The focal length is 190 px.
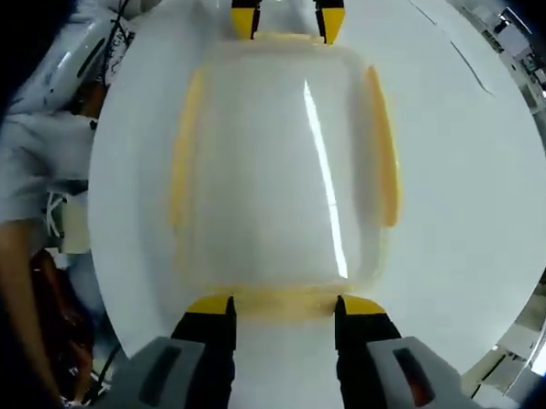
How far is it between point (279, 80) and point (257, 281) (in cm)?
15.0

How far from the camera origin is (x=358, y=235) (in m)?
0.117

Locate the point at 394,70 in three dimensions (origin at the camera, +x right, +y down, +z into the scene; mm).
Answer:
(116, -136, 128)

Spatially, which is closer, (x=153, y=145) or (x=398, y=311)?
(x=398, y=311)

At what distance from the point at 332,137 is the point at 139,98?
192mm

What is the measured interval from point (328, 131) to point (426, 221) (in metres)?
0.101

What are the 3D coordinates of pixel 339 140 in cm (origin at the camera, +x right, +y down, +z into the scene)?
(4.5, -4.5, 12.4)

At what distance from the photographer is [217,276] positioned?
12.0cm

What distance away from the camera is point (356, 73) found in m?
0.129

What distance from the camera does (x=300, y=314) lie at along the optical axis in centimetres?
11.5

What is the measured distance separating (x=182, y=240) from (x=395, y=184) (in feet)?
0.516

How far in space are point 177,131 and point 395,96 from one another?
18.5 cm

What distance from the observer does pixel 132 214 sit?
12.9 centimetres

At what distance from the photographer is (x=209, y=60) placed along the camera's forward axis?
0.140 metres

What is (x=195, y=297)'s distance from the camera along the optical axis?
120 millimetres

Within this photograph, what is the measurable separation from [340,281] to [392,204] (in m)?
0.064

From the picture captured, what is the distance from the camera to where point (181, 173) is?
129 millimetres

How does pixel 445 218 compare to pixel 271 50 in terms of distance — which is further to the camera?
pixel 271 50

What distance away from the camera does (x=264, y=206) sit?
4.84 inches

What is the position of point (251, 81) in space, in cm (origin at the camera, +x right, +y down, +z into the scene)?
(-1.8, -10.0, 13.4)
